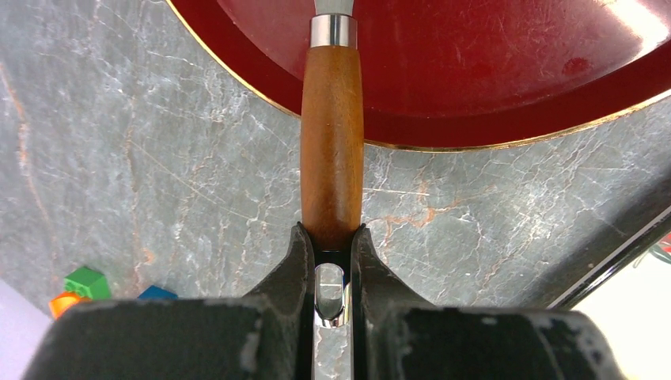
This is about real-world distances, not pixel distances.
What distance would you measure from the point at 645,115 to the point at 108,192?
364 millimetres

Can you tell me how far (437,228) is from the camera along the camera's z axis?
202 mm

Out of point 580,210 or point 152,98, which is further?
point 152,98

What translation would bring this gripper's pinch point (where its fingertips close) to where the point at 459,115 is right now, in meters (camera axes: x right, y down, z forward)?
(0.059, -0.055, 0.016)

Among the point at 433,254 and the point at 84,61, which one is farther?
the point at 84,61

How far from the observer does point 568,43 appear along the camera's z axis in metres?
0.141

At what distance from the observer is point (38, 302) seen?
1.449 ft

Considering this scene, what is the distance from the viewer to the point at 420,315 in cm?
3.3

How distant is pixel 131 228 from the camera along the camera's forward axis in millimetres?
304

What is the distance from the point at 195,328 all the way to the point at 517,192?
0.591 feet

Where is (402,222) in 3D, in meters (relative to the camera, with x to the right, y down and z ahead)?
(0.037, 0.019, 0.209)

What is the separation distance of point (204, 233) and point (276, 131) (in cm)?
11.7

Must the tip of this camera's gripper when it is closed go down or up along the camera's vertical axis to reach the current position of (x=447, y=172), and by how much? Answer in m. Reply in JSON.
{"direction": "up", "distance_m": 0.028}

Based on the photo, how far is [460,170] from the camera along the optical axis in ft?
0.600

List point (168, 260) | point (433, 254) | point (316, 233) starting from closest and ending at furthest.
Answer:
1. point (316, 233)
2. point (433, 254)
3. point (168, 260)

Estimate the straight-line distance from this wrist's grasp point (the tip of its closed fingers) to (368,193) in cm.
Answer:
6.4

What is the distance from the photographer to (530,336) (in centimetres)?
3.2

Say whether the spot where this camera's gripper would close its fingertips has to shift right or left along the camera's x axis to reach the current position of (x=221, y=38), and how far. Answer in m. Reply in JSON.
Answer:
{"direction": "left", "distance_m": 0.059}

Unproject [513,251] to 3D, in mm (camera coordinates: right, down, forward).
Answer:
(97, 34, 192)

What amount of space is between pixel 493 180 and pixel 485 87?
0.162 ft

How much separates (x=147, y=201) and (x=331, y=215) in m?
0.218

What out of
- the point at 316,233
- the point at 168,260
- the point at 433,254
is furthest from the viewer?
the point at 168,260

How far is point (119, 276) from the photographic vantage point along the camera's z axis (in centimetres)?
34.6

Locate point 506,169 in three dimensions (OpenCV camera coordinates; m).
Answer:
(0.084, -0.011, 0.175)

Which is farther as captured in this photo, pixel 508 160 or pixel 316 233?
pixel 508 160

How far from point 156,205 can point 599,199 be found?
0.300 metres

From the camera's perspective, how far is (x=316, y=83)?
0.125 metres
